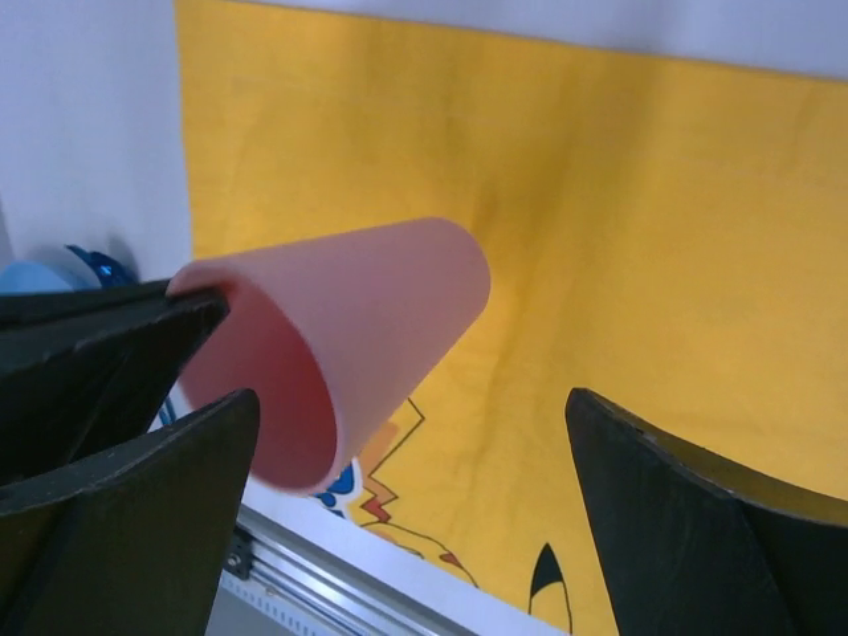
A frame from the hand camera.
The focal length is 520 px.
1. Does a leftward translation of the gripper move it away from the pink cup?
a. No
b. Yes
a
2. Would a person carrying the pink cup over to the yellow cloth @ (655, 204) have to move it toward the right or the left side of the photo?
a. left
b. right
b
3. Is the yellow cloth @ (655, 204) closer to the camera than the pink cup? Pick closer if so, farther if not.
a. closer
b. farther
b
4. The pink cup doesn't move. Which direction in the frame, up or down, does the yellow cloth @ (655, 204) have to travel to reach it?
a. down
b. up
a
